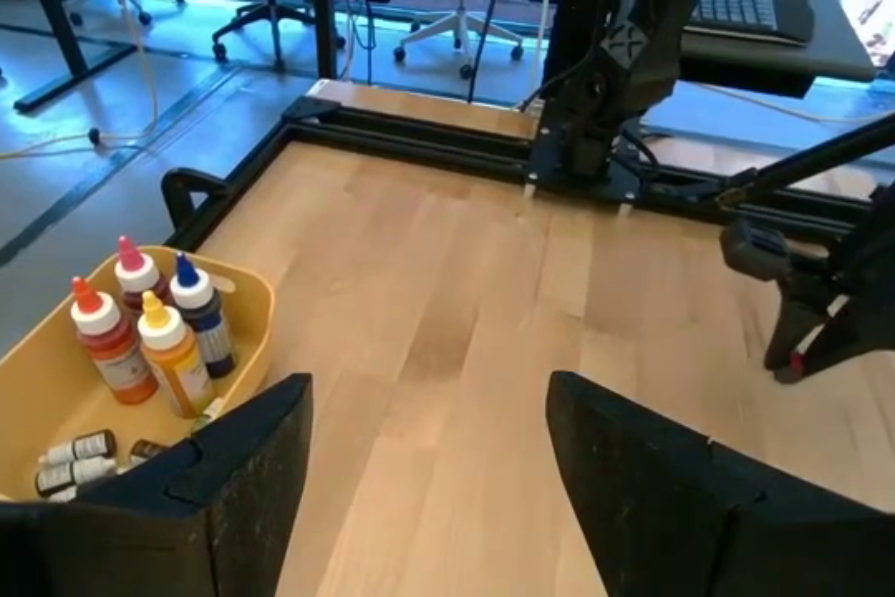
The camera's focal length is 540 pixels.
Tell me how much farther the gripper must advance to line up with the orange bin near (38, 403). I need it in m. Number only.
0.234

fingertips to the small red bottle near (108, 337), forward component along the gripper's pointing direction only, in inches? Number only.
9.4

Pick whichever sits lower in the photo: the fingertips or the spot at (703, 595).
the spot at (703, 595)

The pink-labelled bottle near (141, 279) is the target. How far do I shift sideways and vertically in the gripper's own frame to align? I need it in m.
left 0.188, down 0.060

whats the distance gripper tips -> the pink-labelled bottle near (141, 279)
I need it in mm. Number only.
335

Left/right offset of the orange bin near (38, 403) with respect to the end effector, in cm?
left 26.0

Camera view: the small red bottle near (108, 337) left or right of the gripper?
left

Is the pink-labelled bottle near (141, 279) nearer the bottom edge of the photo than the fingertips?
no

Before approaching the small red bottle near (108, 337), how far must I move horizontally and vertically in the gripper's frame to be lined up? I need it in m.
left 0.202, down 0.091

